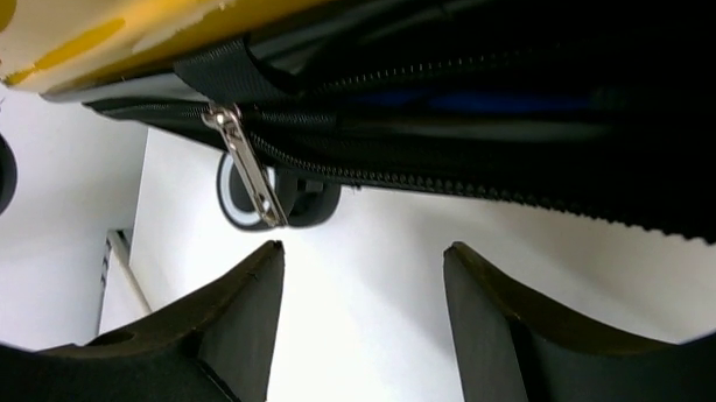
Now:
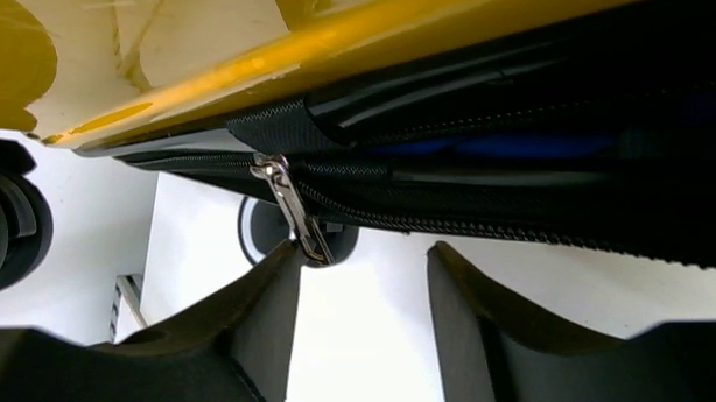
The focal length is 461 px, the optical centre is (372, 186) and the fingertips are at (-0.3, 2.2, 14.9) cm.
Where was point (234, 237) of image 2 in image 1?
[214, 194]
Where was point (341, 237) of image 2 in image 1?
[321, 197]
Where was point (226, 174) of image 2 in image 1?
[184, 123]
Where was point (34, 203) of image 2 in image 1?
out of view
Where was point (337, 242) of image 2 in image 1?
[318, 203]
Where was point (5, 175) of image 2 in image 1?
out of view
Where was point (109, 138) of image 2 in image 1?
[71, 81]
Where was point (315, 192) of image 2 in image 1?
[266, 144]
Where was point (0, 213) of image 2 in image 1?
out of view
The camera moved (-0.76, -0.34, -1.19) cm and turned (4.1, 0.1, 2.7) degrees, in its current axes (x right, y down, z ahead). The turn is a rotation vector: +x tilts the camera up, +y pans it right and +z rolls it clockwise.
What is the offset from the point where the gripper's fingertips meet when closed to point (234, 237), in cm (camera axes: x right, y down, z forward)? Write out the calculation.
Same point in image 1: (214, 194)
Lens distortion: small, but the shift is too small to rely on once the turn is undone
Depth ≈ 37.6 cm
Right of the camera = (x - centre x) · depth / focal length = (234 - 372) · 37.6 / 461 = -11.3 cm
Down from the camera = (y - centre y) · depth / focal length = (237 - 186) · 37.6 / 461 = 4.2 cm
Offset = (right, down, depth) - fingertips = (-11.3, 4.2, 37.6) - (-0.3, 2.2, 14.9) = (-11.0, 2.0, 22.7) cm
Between the fingers? no
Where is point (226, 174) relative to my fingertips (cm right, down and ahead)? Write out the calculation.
Same point in image 1: (184, 123)
Lens distortion: small
Corrected for the turn = (184, 123) rotated by (-4.1, -0.1, -2.7) degrees = (182, 165)
Disparity in x = 182 - 226 = -44 px
Pixels from centre = 182 - 372 = -190 px
Depth = (focal length · move right - pixels from centre · move ahead) / disparity = (461 · (-0.76) - (-190) · (-1.19)) / (-44) = (-350.36 - 226.1) / (-44) = -576.46 / (-44) = 13.1 cm
Right of the camera = (x - centre x) · depth / focal length = (226 - 372) · 13.1 / 461 = -4.1 cm
Down from the camera = (y - centre y) · depth / focal length = (174 - 186) · 13.1 / 461 = -0.3 cm
Offset = (right, down, depth) - fingertips = (-4.1, -0.3, 13.1) - (-0.3, 2.2, 14.9) = (-3.8, -2.5, -1.8) cm
Between the fingers? no
